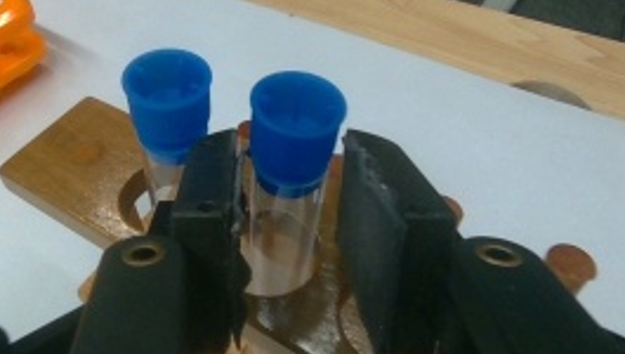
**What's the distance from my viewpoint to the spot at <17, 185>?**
Depth: 12.4 centimeters.

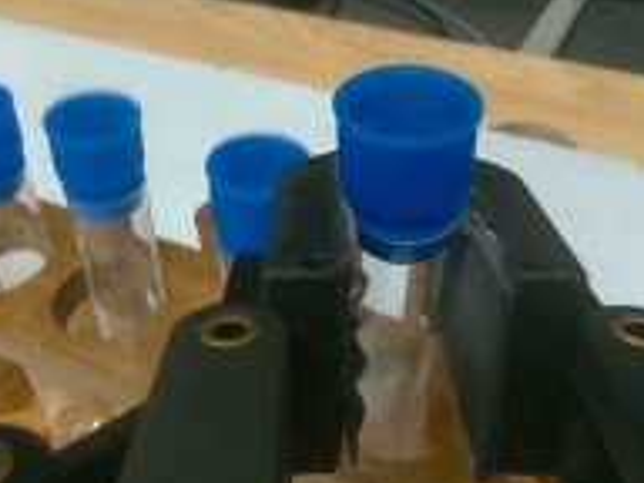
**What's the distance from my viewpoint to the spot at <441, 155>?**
Depth: 6.5 centimeters.

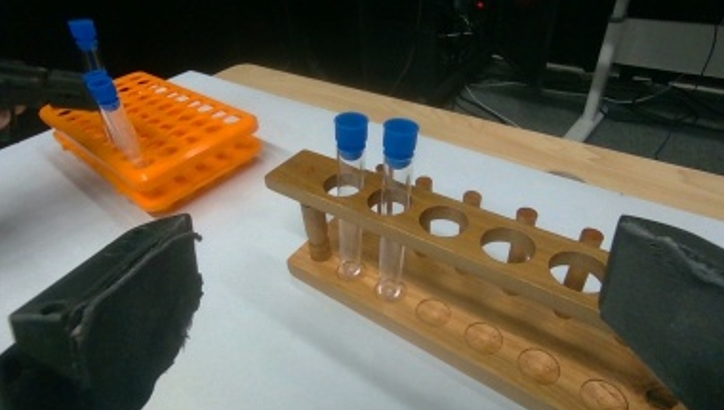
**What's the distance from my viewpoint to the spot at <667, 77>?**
Depth: 176.8 centimeters.

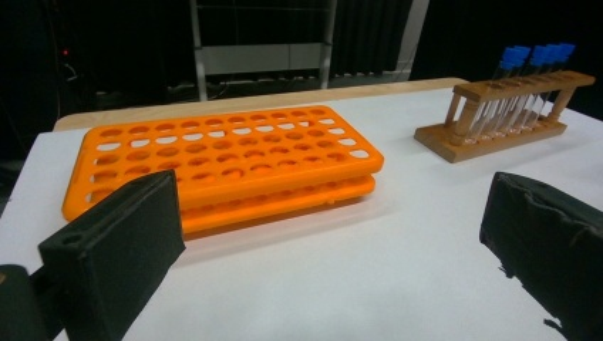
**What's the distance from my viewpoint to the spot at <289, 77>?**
Depth: 239.7 centimeters.

